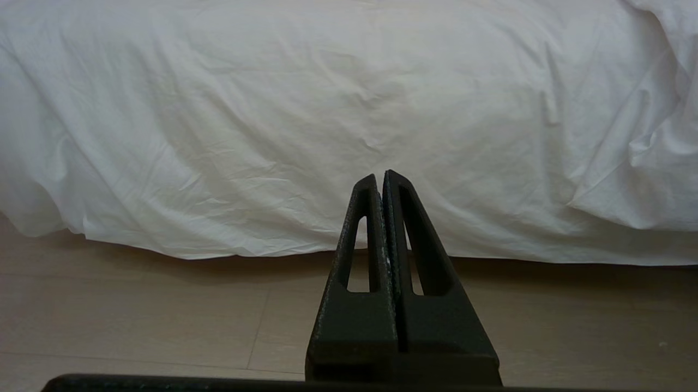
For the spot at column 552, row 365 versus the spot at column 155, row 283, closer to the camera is the spot at column 552, row 365.
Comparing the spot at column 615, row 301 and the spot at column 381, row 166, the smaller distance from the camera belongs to the spot at column 381, row 166.
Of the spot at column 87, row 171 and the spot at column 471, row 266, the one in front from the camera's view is the spot at column 87, row 171.
